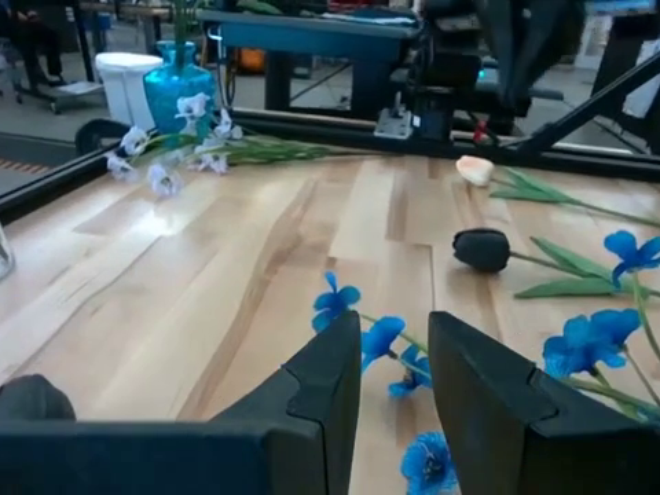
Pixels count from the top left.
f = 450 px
| the spot at 334,256 z-depth | 0.37 m |
| the spot at 343,409 compared to the spot at 367,333, nearer | The spot at 343,409 |
| the spot at 94,252 depth value | 0.36 m |
| more remote of the spot at 87,222 and the spot at 213,187 | The spot at 213,187 |
| camera range to the spot at 270,158 | 0.57 m |
